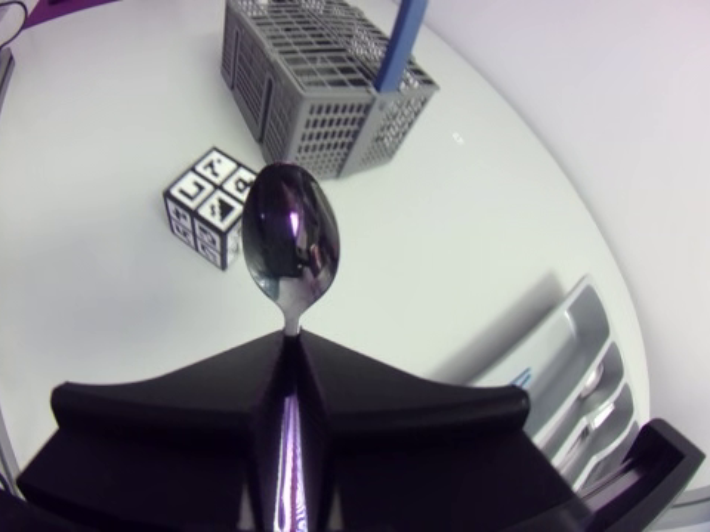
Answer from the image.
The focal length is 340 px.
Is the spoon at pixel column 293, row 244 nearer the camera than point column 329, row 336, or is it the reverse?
Looks like the spoon at pixel column 293, row 244.

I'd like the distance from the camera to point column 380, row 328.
It's roughly 11 inches from the lens.

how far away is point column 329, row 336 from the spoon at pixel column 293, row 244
Close to 8 inches.

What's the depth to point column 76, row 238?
I'd estimate 9 inches.

